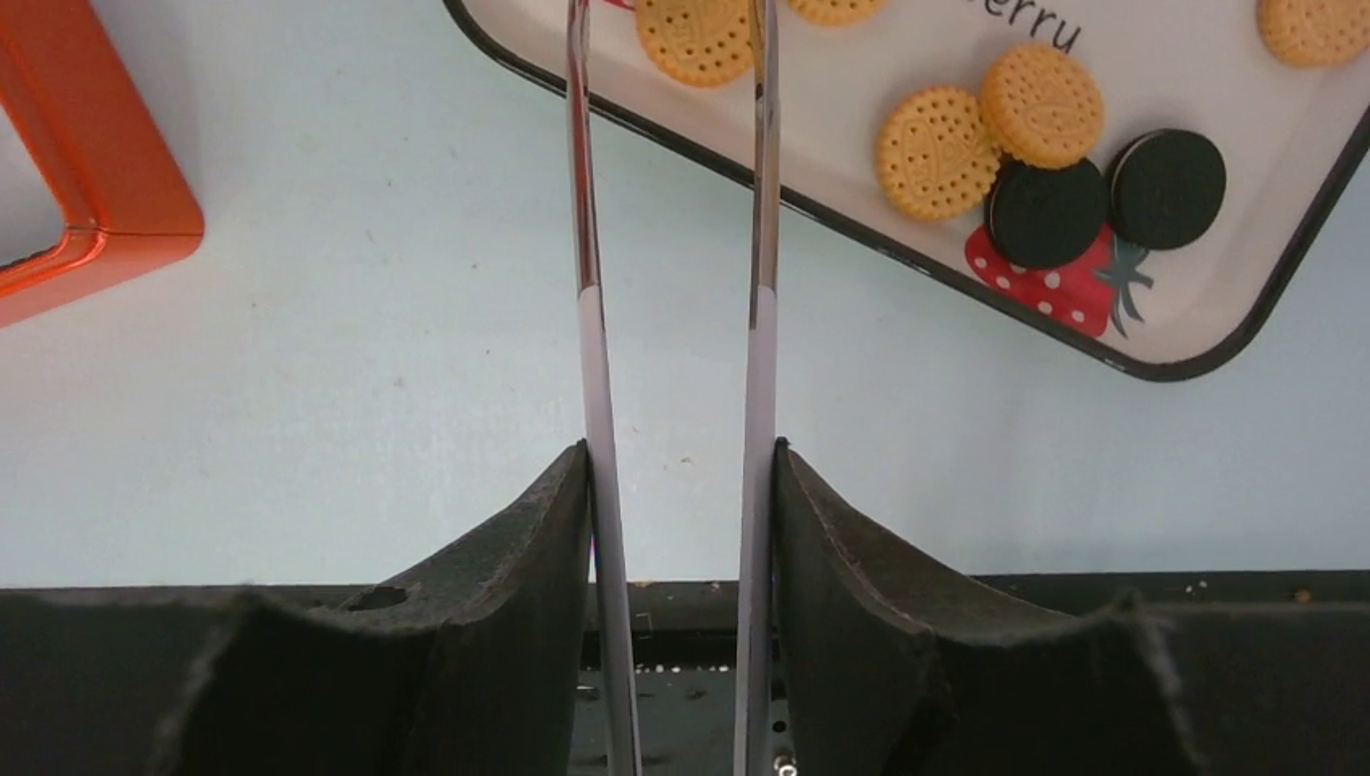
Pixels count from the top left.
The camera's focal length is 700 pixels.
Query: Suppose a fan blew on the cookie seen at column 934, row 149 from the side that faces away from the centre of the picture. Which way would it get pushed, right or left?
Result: left
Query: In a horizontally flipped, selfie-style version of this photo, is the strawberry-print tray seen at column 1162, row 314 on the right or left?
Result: left
